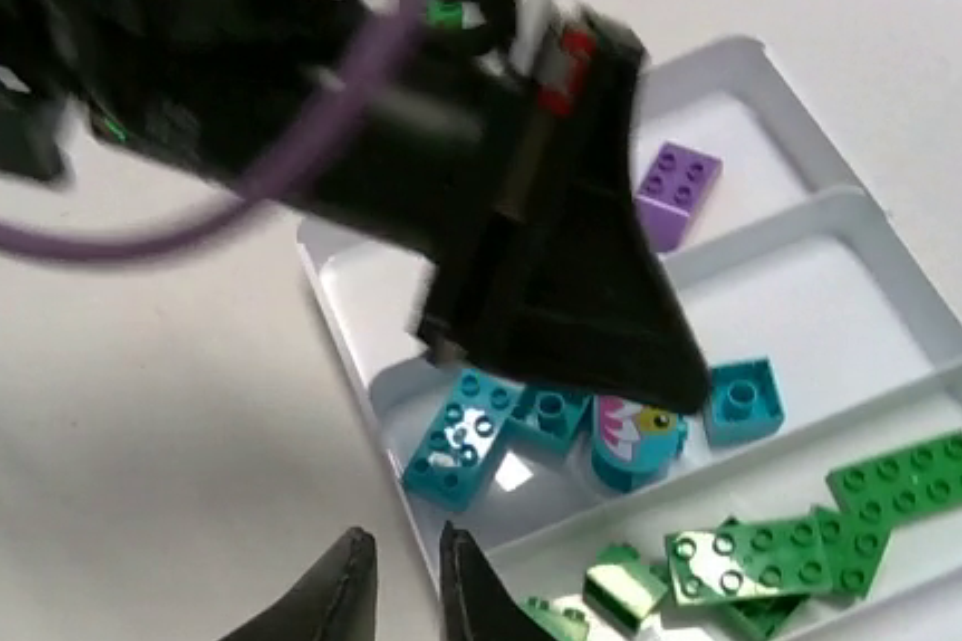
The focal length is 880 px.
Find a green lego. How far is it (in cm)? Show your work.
Pixel: (927, 479)
Edges: (900, 450), (921, 516)
Span in pixels = √((921 - 900)² + (516 - 450)²) = 69 px
Physical span ≈ 3.1 cm
Distance from the camera = focal length × physical span / span in pixels = 880 × 3.1 / 69 = 39.5 cm
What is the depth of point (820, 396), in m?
0.42
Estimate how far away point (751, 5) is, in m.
0.52
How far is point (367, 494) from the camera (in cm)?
43.7
